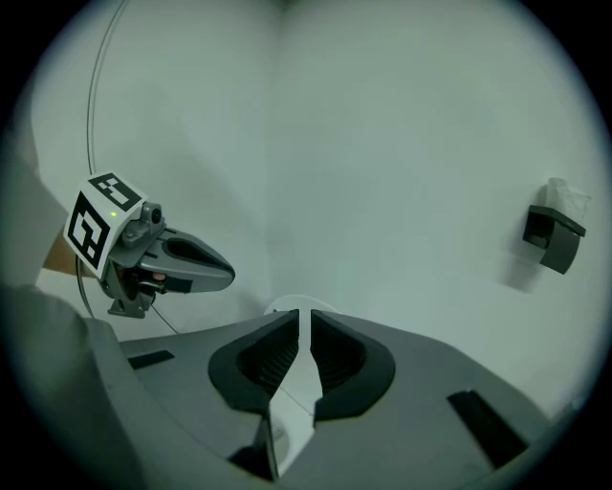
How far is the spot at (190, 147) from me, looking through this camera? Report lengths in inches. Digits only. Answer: 15.7
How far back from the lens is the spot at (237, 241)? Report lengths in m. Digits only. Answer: 0.670
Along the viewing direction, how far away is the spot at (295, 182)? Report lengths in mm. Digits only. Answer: 615
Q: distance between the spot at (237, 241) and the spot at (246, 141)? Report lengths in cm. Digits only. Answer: 47.8
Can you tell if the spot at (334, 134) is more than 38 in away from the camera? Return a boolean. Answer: false
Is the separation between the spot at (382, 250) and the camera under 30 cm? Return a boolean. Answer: false
